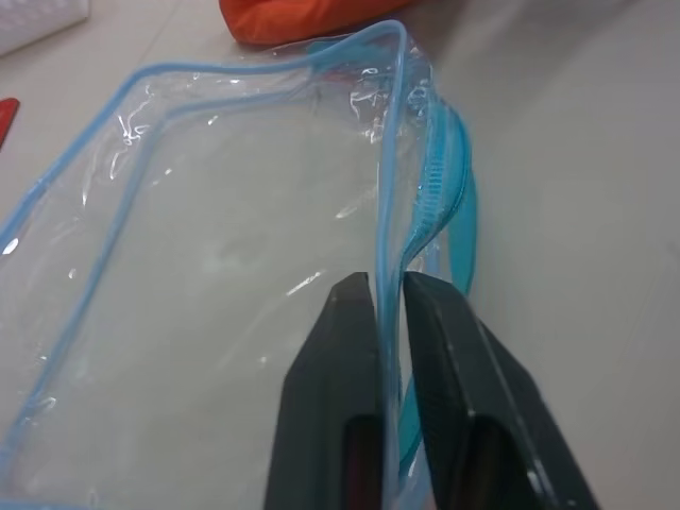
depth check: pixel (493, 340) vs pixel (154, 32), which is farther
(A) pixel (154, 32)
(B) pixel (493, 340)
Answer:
(A)
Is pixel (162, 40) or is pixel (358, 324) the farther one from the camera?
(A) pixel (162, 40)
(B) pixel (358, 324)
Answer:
(A)
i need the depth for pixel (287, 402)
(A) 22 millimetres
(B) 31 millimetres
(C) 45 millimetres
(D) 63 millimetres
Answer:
(D)
